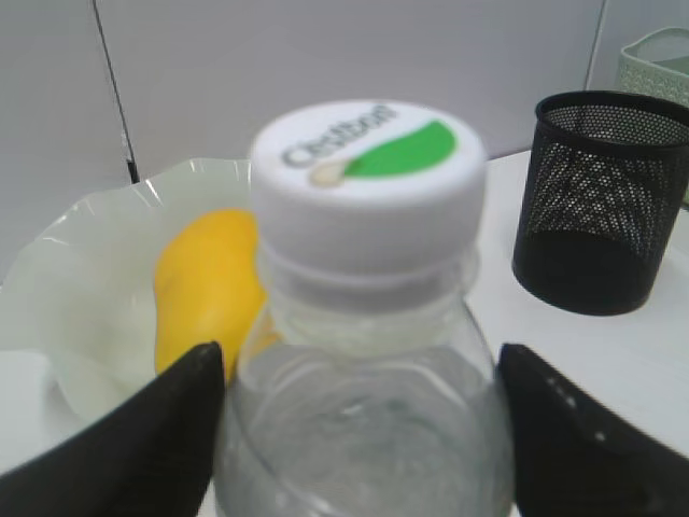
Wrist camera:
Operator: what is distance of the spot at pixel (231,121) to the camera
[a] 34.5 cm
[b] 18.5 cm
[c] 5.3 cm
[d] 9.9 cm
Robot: [a]
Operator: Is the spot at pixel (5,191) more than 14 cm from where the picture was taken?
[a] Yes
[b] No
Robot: [a]
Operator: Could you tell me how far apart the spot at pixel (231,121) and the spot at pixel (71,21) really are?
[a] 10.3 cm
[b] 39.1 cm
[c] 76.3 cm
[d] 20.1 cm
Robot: [a]
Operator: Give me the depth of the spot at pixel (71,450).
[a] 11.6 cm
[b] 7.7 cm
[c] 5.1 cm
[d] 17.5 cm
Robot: [b]
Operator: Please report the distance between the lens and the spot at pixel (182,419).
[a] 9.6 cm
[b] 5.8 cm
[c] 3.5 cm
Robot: [a]
